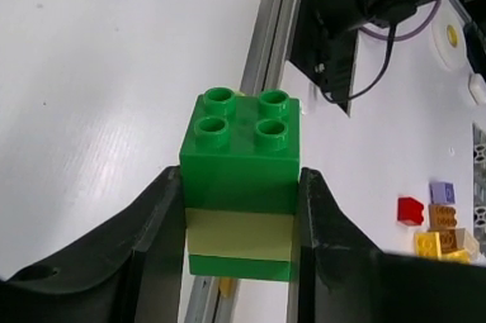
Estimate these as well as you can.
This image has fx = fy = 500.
Operator: How broad is the dark green brick located at <241, 139>? In centimetres, please.
Robot: 3.1 cm
Operator: Estimate how far from the lens the dark green brick located at <241, 139> is. In centimetres, please.
Robot: 13.6 cm
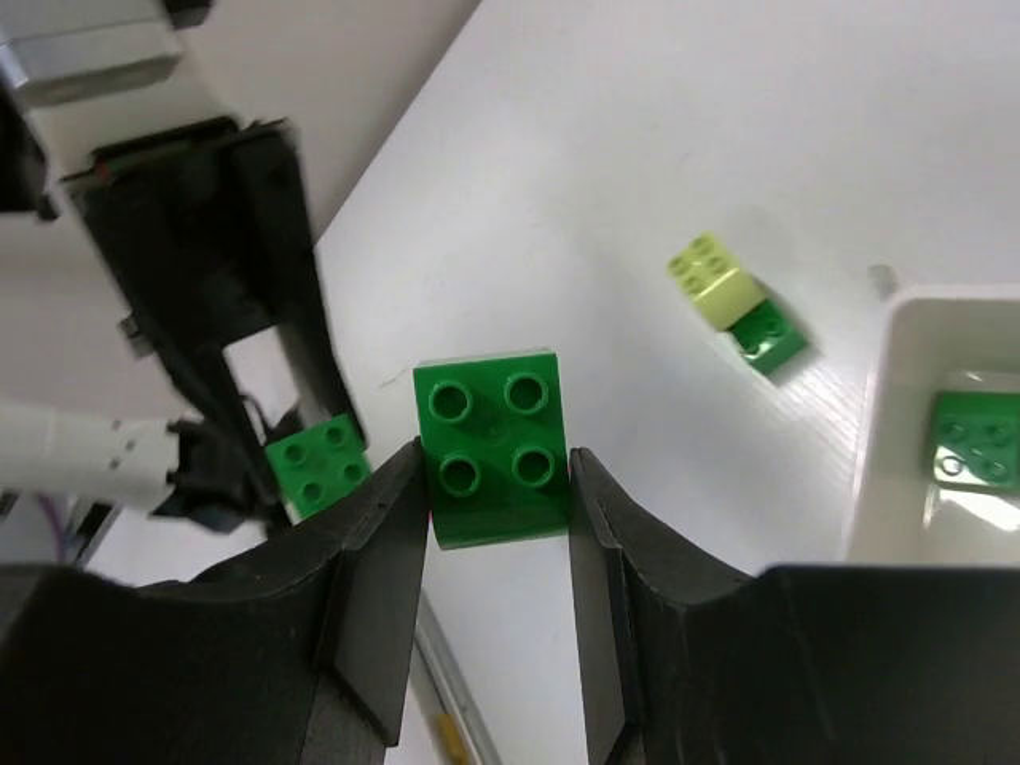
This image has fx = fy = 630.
Operator: How broad is the dark green lego located at <490, 413>? In centimetres, please.
Robot: 3.1 cm
Operator: Estimate how far from the lens the dark green lego located at <490, 413> is. In centimetres, please.
Robot: 13.6 cm
